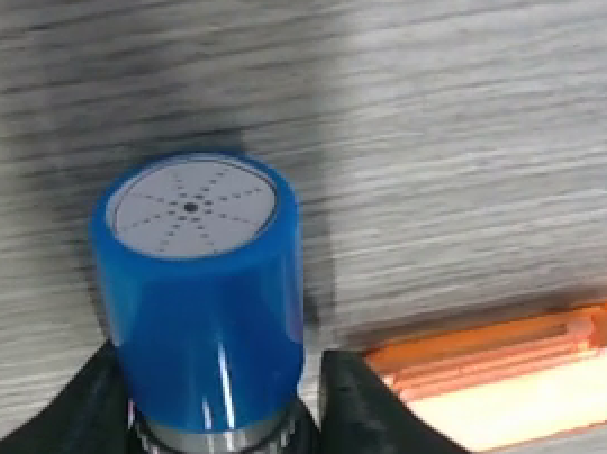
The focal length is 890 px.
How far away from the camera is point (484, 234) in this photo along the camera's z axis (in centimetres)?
14.7

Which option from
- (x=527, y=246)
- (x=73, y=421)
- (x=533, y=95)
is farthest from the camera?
(x=527, y=246)

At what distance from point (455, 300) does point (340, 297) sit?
0.82 inches

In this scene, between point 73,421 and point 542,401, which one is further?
point 542,401

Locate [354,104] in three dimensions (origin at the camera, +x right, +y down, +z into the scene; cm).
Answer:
(0.7, -1.7, 12.6)

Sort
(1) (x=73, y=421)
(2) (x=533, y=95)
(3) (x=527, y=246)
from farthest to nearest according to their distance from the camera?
(3) (x=527, y=246) > (2) (x=533, y=95) > (1) (x=73, y=421)

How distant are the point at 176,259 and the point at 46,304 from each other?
42 mm

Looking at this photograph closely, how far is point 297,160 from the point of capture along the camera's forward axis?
5.16 inches

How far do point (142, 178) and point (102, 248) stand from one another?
0.53 inches

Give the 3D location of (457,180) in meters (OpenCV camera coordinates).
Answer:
(0.024, -0.007, 0.139)

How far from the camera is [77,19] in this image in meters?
0.110

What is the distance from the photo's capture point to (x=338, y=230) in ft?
0.464

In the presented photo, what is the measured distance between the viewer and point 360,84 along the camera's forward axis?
0.124 m

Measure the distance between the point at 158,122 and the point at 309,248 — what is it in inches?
1.36

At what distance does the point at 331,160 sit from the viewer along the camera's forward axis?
13.2cm

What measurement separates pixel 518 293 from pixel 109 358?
0.240 feet

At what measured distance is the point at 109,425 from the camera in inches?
4.54

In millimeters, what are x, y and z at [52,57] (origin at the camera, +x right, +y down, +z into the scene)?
(-33, -22, 113)

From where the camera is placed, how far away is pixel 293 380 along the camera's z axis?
0.128 metres

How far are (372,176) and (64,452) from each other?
0.065m

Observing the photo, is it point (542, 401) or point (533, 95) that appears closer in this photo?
point (533, 95)

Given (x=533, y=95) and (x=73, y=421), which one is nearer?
(x=73, y=421)

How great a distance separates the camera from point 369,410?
10.9 cm
